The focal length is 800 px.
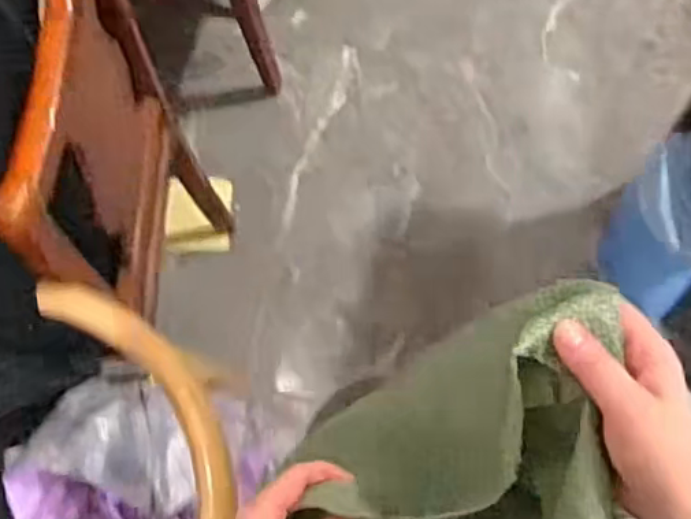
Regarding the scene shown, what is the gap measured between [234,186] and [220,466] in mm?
1069

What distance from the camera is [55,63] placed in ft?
2.480

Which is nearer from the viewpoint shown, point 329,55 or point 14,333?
point 14,333

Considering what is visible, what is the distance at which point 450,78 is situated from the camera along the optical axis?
190.6 cm

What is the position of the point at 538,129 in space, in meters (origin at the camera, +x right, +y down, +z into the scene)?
(0.475, -0.320, 1.960)

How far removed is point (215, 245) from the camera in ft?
5.638

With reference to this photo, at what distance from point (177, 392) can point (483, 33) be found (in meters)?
1.403

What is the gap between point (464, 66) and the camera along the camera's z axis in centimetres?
191.8

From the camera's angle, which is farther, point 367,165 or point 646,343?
point 367,165

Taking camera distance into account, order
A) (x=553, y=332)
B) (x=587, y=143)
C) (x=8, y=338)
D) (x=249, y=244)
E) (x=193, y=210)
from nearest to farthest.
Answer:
1. (x=553, y=332)
2. (x=8, y=338)
3. (x=193, y=210)
4. (x=249, y=244)
5. (x=587, y=143)

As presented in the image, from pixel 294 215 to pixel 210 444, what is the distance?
102.1cm

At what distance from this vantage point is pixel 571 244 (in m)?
1.718

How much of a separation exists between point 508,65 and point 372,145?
0.407 metres

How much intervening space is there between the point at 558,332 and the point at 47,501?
890mm

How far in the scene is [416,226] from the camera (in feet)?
5.835

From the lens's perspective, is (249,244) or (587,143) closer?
(249,244)

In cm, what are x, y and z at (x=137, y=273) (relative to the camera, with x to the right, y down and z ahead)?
(-30.9, 2.2, 124.4)

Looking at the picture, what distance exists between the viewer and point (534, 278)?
170.6 cm

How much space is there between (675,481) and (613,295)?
0.104 m

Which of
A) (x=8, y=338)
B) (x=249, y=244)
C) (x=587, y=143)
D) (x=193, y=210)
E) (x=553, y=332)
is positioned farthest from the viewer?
(x=587, y=143)

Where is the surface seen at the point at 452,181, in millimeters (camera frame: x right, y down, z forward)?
(242, -176, 1809)

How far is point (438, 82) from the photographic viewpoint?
6.252ft

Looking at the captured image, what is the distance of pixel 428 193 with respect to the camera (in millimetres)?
1806
